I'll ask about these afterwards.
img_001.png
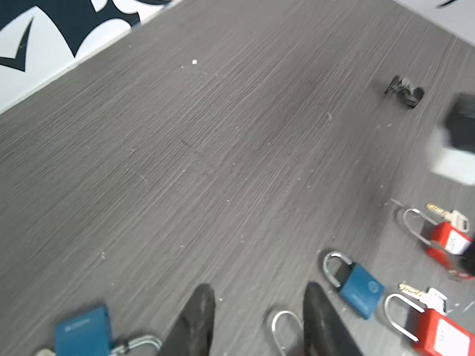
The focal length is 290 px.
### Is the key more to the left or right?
right

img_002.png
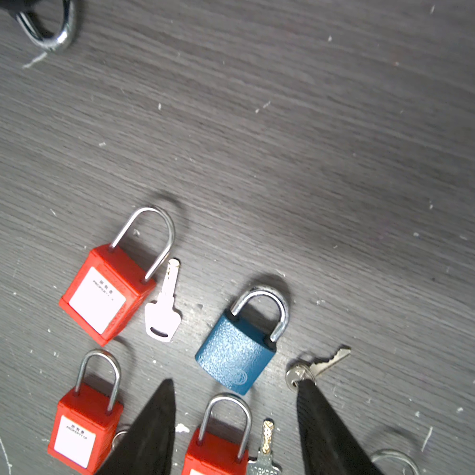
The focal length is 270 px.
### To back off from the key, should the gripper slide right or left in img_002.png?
right

